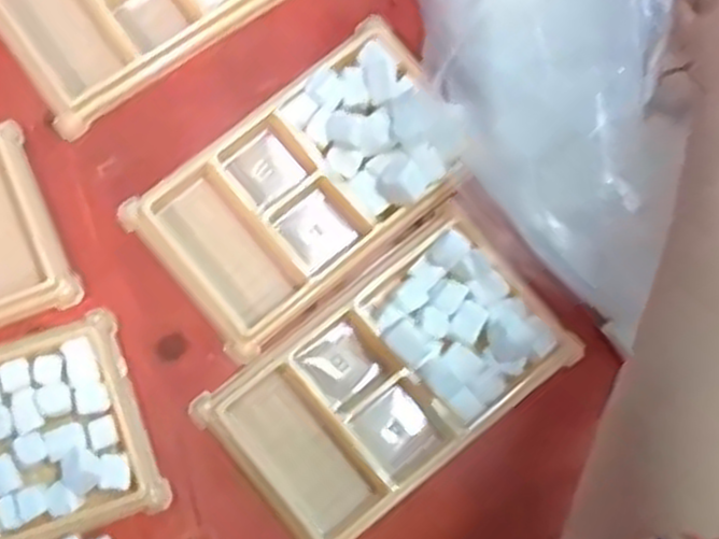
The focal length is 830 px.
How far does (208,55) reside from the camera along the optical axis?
0.346 metres

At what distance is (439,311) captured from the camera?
1.103 ft

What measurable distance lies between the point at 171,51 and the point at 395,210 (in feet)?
0.370

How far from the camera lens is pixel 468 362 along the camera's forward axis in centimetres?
33.4

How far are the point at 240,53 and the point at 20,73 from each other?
0.093 meters

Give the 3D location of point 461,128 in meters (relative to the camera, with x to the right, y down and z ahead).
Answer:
(0.037, -0.055, 0.345)

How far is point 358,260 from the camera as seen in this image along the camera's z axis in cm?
33.9

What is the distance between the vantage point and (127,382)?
30.6cm

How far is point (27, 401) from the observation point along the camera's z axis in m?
0.291

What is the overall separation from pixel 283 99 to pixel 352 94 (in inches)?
1.11

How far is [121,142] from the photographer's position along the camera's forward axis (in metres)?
0.333

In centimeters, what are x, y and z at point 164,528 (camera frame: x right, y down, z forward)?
(-7.5, 10.0, 30.5)

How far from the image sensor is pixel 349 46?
35.3 centimetres

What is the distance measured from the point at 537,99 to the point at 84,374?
8.15 inches

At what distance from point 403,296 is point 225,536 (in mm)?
117

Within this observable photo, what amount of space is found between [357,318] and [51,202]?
0.432 feet

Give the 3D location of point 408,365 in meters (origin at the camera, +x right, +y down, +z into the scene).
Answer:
(0.016, 0.037, 0.326)

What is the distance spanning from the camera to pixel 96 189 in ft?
1.073
